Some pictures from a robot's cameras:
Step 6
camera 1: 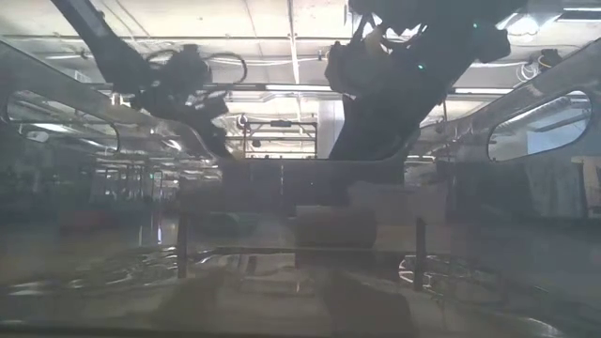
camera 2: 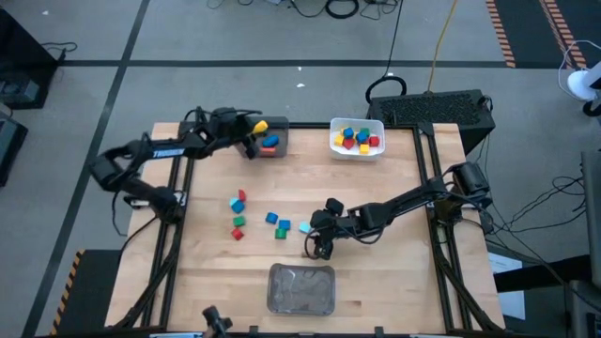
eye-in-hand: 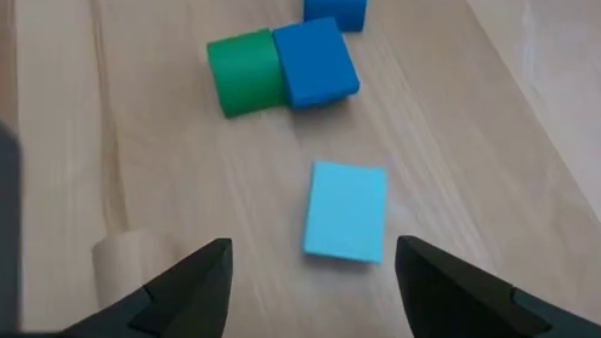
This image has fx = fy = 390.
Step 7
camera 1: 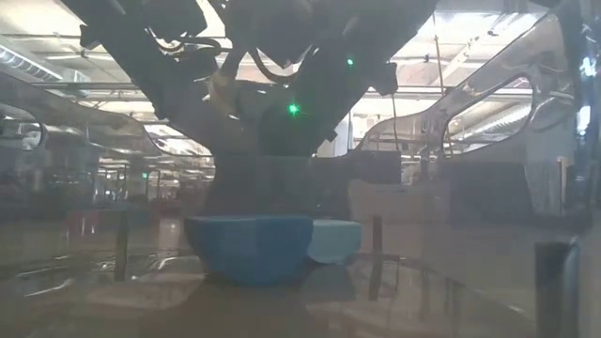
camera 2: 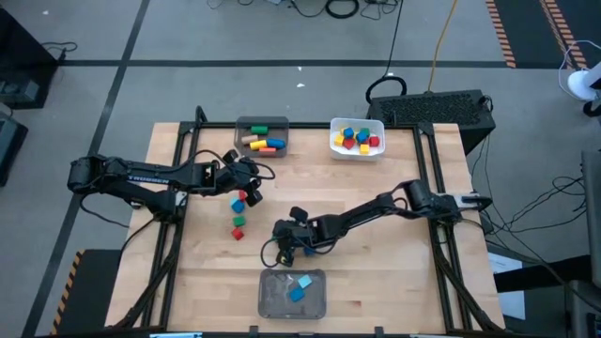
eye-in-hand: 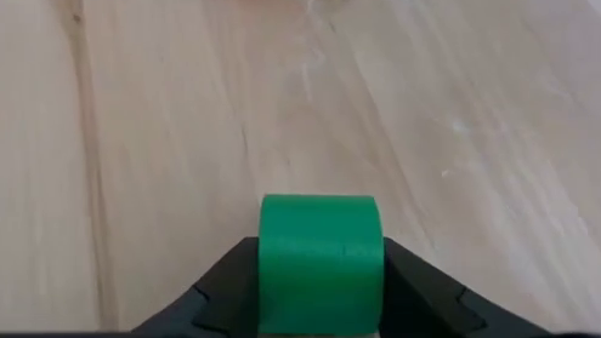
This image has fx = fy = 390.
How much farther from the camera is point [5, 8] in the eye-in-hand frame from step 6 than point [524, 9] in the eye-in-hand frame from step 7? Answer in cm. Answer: 6.3 centimeters.
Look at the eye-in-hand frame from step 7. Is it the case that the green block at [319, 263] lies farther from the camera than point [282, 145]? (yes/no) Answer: No.
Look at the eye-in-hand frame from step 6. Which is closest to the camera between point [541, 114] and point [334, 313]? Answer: Point [334, 313].
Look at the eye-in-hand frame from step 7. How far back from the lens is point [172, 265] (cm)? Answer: 11.2 centimeters.
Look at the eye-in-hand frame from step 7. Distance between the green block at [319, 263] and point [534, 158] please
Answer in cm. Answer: 8.4 centimeters.
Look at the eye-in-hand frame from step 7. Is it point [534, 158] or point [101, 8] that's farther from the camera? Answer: Point [101, 8].
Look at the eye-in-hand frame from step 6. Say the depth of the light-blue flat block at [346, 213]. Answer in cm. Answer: 14.8 centimeters.
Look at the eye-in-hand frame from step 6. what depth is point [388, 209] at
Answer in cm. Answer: 16.6 centimeters.
